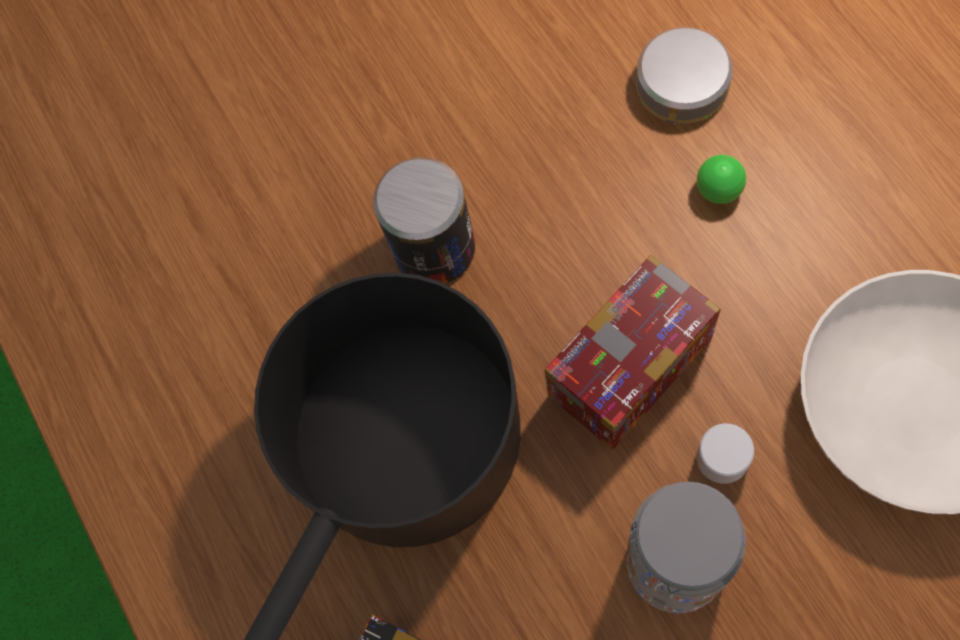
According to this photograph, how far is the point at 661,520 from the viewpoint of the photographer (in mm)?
789

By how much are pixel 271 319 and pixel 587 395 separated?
304mm

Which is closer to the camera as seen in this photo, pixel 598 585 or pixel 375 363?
pixel 598 585

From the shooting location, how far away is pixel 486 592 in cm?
92.4

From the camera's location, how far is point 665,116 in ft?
3.408

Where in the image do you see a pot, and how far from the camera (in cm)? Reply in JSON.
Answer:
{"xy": [384, 420], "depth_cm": 97.6}

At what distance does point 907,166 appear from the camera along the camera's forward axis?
101.4 centimetres

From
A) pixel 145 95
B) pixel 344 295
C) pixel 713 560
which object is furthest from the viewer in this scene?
pixel 145 95

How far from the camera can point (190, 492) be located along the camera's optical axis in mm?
975

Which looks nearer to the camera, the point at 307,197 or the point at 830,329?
the point at 830,329

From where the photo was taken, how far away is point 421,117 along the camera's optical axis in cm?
107.6

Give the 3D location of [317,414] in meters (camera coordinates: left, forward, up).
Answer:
(0.139, 0.983, -0.081)

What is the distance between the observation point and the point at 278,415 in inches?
36.45

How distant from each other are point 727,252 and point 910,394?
0.630ft

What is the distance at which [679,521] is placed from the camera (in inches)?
31.01

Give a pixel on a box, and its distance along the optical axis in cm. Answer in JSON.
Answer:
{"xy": [631, 351], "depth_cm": 90.1}

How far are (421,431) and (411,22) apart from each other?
0.409 metres

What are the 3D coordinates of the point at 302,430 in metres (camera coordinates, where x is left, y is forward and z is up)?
(0.152, 0.980, -0.094)

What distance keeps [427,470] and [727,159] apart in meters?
0.369
